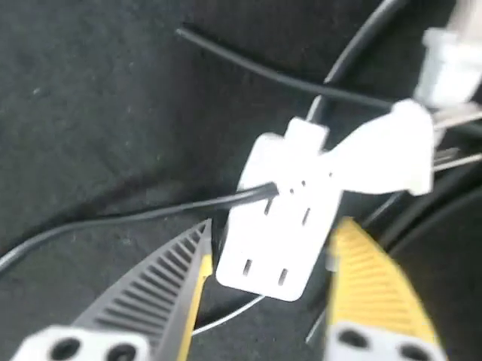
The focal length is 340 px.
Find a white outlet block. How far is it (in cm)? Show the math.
Position in the image: (276, 236)
Edge pixels: (257, 293), (311, 123)
Apparent size = √((311 − 257)² + (293 − 123)²) = 178 px
True size ≈ 5.6 cm
Distance = focal length × true size ÷ apparent size = 340 × 5.6 ÷ 178 = 10.7 cm
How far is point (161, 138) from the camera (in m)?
0.114
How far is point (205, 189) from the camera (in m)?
0.119
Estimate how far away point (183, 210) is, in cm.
11.0
